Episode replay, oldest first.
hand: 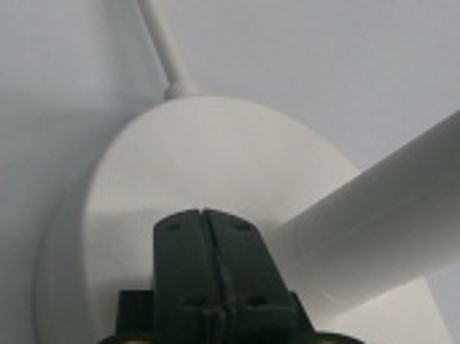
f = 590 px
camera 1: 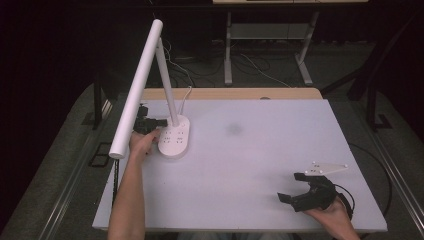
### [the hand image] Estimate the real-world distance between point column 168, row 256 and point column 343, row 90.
Roughly 6.7 inches.

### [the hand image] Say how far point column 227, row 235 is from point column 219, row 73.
Roughly 4.7 inches.

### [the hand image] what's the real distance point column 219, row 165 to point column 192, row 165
Roughly 0.3 inches.

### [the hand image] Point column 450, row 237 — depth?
Roughly 3.9 inches.

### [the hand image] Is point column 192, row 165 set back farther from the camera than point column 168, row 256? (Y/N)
Y.

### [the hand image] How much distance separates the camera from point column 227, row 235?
Roughly 3.7 inches.

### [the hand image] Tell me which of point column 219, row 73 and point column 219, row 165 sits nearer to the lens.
Point column 219, row 165.

